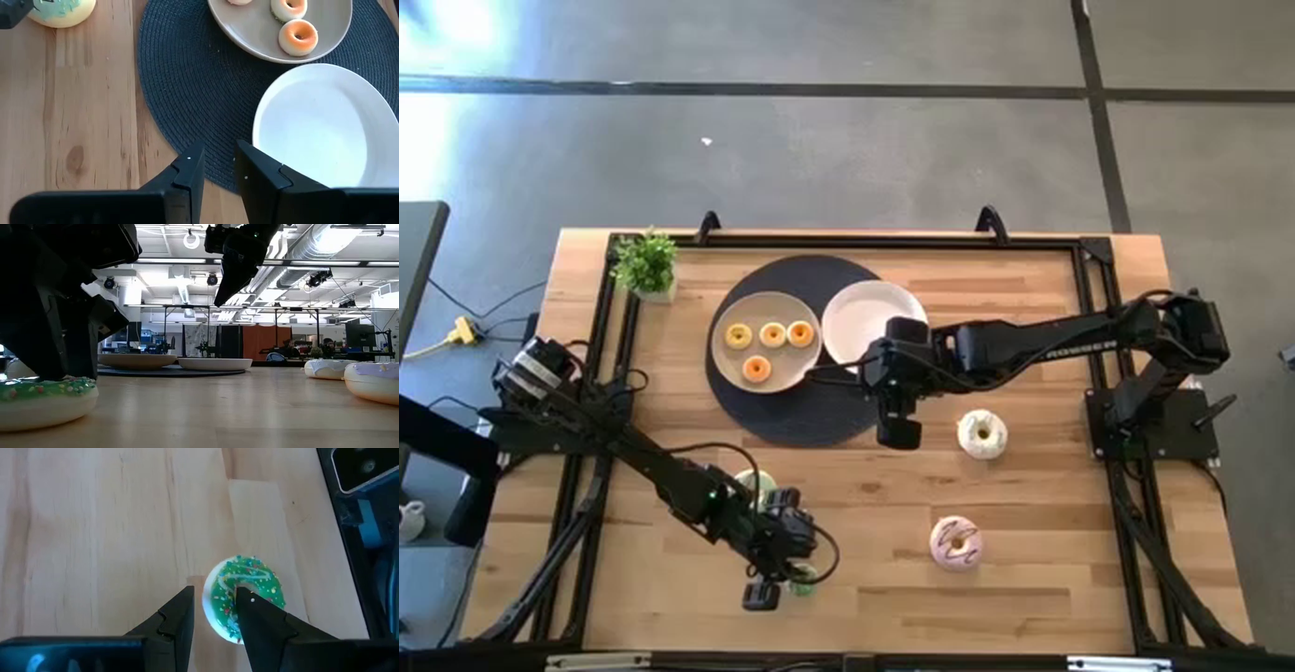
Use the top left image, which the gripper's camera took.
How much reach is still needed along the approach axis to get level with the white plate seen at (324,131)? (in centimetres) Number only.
13.7
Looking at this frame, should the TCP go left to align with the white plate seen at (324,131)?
no
